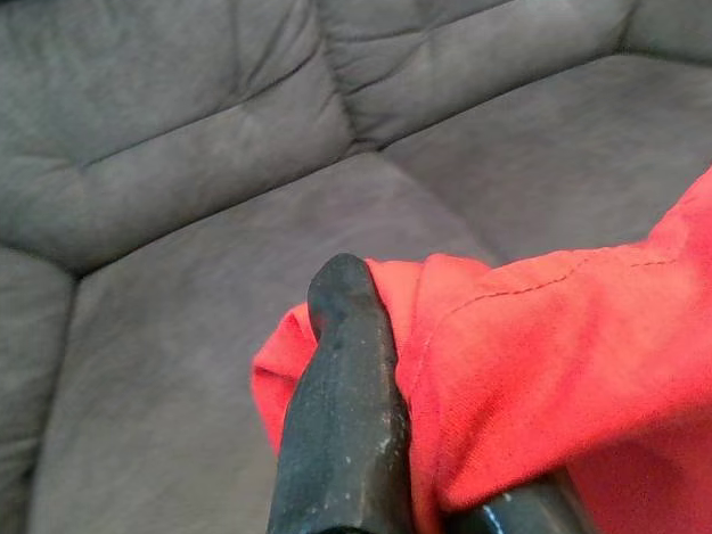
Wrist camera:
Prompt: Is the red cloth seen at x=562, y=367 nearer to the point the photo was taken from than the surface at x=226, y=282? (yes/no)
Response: yes

